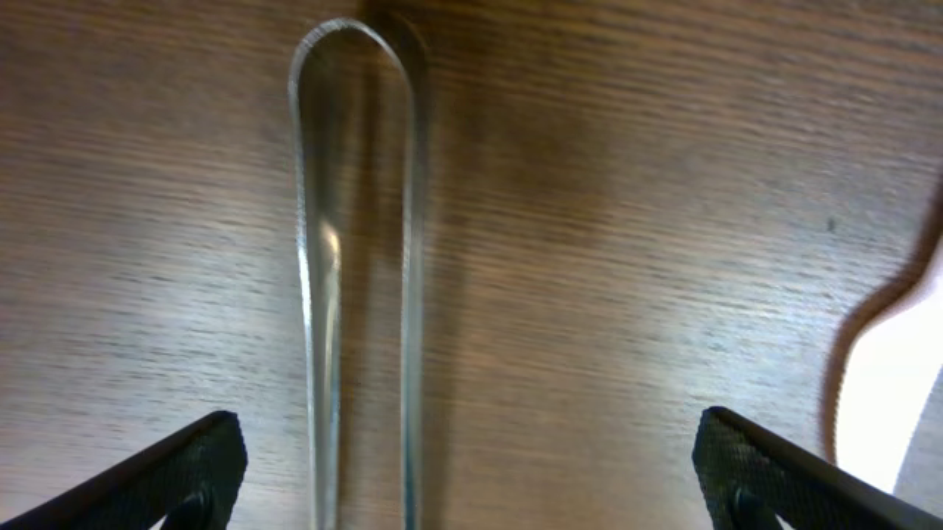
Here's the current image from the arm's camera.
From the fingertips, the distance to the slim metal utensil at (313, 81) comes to 8 cm.
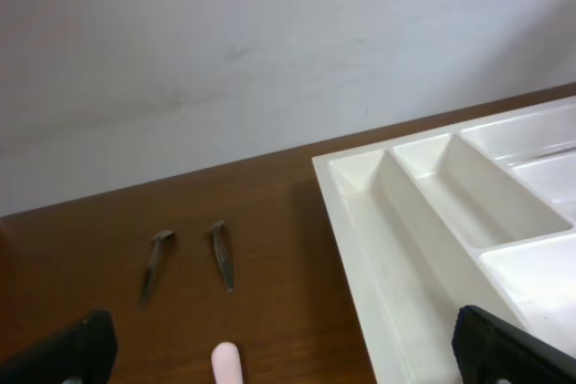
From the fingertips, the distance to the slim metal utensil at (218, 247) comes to 33 cm.
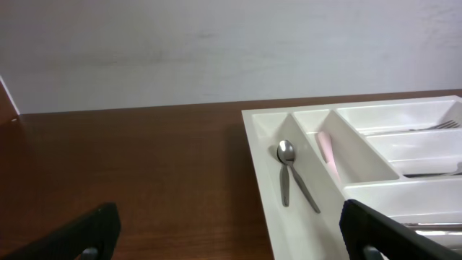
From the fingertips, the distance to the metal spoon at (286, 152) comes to 31 cm.
